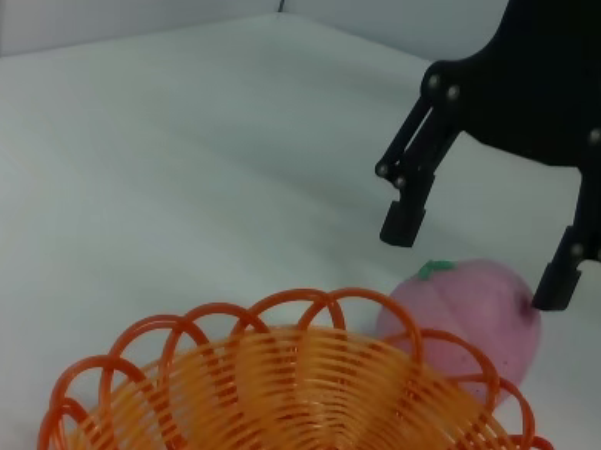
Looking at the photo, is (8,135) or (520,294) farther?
(8,135)

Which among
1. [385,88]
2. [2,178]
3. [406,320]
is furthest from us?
[385,88]

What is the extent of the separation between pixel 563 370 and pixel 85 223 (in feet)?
0.680

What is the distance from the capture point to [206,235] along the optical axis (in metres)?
0.418

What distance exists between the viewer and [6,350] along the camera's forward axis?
0.306 metres

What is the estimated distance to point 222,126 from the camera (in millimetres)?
545

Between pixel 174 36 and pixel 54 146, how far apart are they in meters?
0.247

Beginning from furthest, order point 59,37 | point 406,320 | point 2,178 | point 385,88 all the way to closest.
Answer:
point 385,88 > point 59,37 > point 2,178 > point 406,320

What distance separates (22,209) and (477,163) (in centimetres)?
30.3

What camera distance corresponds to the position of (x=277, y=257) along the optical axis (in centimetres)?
41.5

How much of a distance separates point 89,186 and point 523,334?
8.16 inches

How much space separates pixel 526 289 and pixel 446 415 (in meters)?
0.078

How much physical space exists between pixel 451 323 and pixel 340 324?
0.040 metres

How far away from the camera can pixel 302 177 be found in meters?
0.507

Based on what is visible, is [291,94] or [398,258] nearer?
[398,258]

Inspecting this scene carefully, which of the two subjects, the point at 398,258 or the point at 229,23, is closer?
the point at 398,258

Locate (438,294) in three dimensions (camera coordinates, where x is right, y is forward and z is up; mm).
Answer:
(49, 340, -25)

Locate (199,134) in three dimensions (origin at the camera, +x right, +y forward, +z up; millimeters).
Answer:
(-57, 526, 51)

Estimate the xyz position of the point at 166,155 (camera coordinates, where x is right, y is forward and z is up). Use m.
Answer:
(-0.070, 0.488, 0.036)

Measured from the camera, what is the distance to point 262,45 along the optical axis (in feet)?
2.370

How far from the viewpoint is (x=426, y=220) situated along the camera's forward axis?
493mm

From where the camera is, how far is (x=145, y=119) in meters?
0.528

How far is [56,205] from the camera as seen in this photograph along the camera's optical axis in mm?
408
